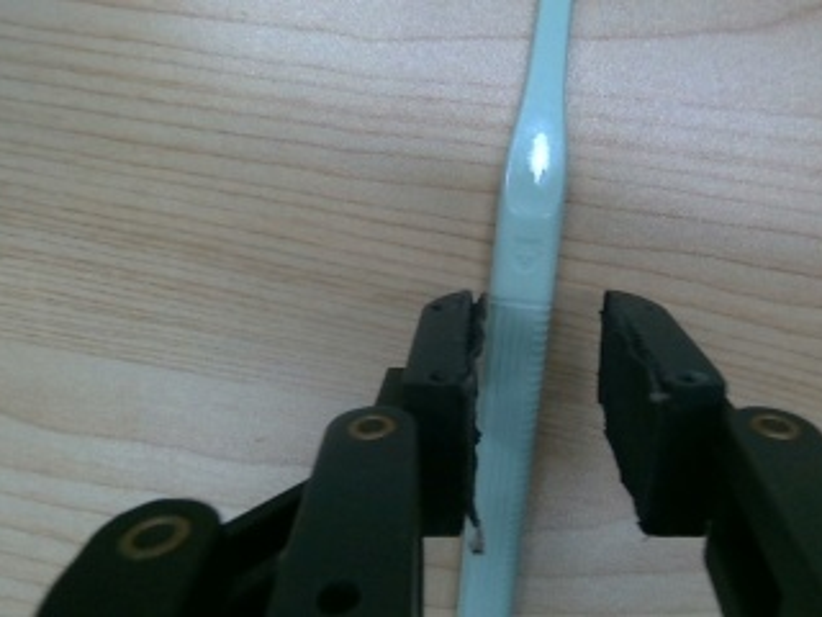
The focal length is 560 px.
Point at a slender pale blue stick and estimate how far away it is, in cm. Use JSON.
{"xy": [530, 196], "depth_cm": 10.7}
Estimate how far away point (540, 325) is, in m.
0.105
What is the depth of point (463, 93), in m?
0.107
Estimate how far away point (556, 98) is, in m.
0.105
